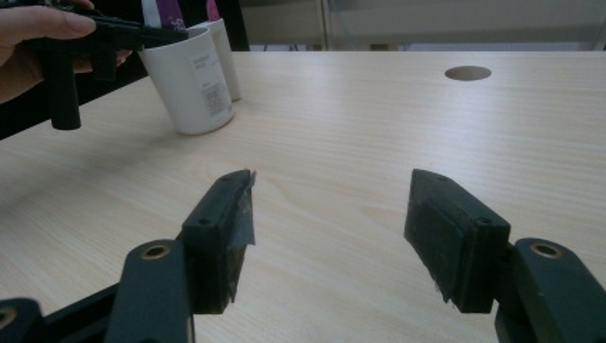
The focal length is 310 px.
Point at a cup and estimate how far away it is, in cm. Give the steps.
Position in the image: (182, 63)
Endpoints: (174, 43), (213, 129)
Span in pixels = √((213 - 174)² + (129 - 43)²) = 94 px
True span ≈ 9.4 cm
Distance from the camera = focal length × true span / span in pixels = 310 × 9.4 / 94 = 31.0 cm
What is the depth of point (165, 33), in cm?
29.5
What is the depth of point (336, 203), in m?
0.220
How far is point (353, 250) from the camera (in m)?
0.184
